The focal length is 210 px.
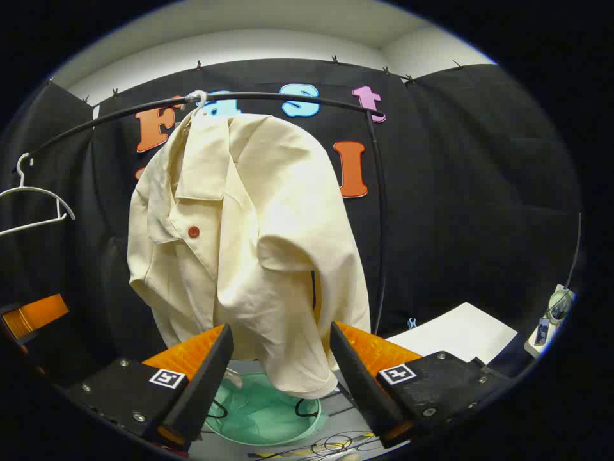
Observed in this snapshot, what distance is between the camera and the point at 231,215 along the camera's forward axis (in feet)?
0.746

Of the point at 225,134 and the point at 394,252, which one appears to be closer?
the point at 225,134

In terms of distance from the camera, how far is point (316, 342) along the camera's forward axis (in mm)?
230

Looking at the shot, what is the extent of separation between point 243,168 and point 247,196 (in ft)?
0.136

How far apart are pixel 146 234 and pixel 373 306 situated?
121.0 cm

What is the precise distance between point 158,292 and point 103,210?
2.738ft

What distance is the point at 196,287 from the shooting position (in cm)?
26.2

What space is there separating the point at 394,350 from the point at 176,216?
0.831ft

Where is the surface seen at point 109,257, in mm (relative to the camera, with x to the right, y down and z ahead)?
(-961, 148, 638)

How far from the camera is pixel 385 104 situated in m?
0.864

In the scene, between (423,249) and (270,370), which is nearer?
(270,370)

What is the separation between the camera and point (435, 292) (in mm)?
1213

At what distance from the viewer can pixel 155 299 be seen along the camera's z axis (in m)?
0.311

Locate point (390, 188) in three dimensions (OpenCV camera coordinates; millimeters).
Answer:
(432, -241, 966)

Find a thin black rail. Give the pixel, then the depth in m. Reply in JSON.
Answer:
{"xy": [281, 97], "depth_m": 0.322}

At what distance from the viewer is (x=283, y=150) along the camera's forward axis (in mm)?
223

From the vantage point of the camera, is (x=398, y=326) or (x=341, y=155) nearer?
(x=341, y=155)

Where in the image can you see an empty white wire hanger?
[22,208]

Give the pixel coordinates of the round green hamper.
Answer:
(262, 416)

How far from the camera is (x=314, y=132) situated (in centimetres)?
83.5
